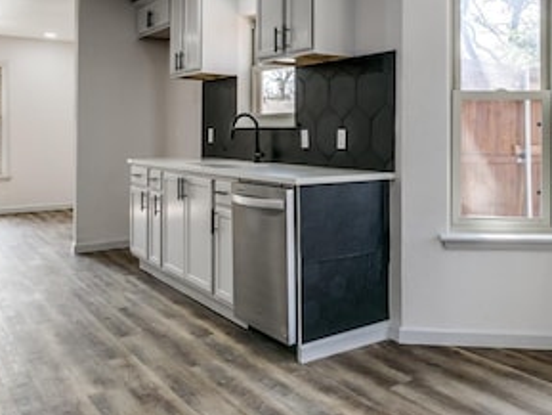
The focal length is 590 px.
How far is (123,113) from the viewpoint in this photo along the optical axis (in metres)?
6.16

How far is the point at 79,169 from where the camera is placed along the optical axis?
6.04 m

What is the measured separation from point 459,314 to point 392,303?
1.24 feet

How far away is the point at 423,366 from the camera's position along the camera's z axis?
297 cm

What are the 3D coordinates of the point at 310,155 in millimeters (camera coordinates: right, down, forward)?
(247, -359, 4047)

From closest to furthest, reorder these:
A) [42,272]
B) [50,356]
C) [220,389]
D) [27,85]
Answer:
[220,389], [50,356], [42,272], [27,85]

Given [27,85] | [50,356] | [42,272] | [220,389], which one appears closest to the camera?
[220,389]

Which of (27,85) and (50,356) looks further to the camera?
(27,85)

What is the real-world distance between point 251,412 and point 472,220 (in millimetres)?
1516

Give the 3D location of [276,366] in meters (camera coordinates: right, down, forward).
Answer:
(0.02, 0.78, 3.10)

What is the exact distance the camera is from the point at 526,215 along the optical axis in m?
3.09

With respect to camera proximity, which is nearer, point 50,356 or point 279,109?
point 50,356

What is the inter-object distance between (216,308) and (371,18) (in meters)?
2.07

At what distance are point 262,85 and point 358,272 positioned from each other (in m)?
2.00

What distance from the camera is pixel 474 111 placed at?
10.3 ft

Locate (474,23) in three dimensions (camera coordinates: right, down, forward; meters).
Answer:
(1.11, -1.03, 3.10)

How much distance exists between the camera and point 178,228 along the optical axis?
173 inches

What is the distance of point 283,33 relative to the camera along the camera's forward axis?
3.61 metres

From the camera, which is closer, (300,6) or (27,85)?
(300,6)

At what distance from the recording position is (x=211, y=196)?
387 cm

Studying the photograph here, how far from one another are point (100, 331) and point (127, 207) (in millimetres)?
2650

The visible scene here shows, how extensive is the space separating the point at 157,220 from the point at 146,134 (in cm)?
184

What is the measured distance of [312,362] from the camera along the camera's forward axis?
3128 mm
